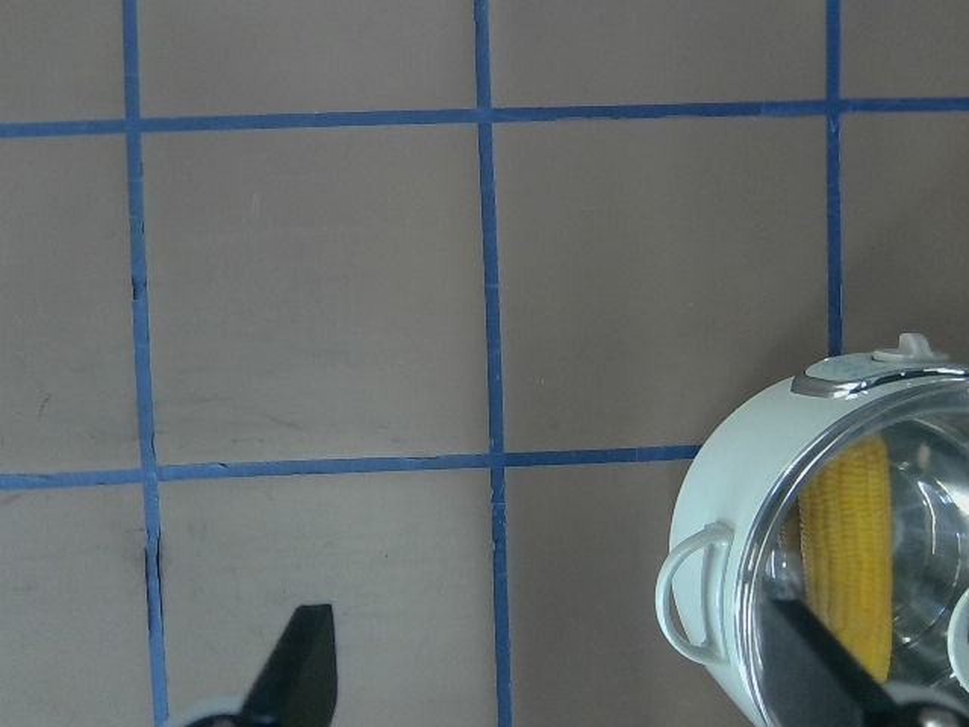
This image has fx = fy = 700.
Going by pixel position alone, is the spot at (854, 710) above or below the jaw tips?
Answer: below
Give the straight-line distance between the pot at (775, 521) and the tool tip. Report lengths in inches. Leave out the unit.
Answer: 9.8
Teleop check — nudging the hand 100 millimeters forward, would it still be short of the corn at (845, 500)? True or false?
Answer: true
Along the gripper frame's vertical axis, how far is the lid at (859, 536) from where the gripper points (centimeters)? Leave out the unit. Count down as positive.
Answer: +6.5
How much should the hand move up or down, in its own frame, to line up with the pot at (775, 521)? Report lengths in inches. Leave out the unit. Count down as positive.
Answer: +1.8
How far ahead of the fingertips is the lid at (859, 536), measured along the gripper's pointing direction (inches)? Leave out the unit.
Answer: 9.1
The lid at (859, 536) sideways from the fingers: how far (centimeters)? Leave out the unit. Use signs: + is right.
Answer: +19.9
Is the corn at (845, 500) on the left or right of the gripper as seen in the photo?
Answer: right
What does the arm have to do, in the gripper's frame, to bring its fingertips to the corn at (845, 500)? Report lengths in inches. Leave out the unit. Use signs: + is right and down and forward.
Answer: [+7.5, +1.7, +9.2]
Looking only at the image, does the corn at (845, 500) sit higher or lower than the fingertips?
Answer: higher
